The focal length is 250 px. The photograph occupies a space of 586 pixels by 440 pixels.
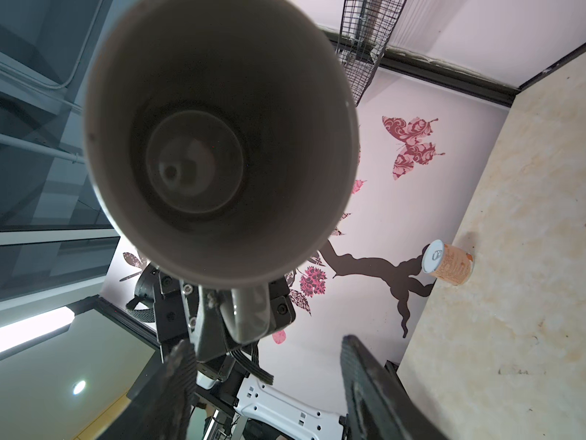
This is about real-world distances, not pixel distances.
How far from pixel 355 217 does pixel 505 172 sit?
335mm

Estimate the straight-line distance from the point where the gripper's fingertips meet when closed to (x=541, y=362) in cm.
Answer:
43.1

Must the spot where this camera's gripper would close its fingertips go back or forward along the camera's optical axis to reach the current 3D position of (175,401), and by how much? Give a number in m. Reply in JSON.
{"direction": "back", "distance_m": 0.023}

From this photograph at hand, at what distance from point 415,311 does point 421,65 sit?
25.08 inches

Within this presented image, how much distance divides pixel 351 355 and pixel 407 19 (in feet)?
2.523

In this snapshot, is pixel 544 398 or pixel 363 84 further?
pixel 363 84

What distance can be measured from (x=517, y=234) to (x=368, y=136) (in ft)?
1.341

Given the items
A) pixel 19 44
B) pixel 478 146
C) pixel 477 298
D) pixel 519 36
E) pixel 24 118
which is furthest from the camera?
pixel 24 118

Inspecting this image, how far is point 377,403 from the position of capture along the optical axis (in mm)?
70

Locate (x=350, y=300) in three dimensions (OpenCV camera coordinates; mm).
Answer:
(162, 218, 752)

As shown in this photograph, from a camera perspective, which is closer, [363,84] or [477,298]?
[477,298]

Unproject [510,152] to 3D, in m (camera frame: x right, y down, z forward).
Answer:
(0.464, -0.137, 0.580)

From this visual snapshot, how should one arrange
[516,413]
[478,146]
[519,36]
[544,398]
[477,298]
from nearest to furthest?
[544,398] < [516,413] < [477,298] < [519,36] < [478,146]

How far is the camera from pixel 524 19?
52.2 cm

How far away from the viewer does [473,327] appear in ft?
1.591

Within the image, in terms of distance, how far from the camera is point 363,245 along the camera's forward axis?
74.8 cm

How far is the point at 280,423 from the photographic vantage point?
44.4 cm

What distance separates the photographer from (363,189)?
748mm

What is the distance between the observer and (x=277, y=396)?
46.6 centimetres

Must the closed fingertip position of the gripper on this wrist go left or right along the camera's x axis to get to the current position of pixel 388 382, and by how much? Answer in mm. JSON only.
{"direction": "right", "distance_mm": 37}

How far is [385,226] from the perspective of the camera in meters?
0.742

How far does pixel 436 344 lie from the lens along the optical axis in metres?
0.565

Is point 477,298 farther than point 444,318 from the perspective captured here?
No

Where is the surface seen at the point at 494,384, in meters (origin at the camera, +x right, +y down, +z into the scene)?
(0.291, 0.223, 0.405)

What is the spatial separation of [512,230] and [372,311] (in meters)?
0.381

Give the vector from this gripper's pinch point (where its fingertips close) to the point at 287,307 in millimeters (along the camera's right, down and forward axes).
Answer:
(6, 15, 91)

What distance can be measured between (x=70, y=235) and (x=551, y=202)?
8.669 feet
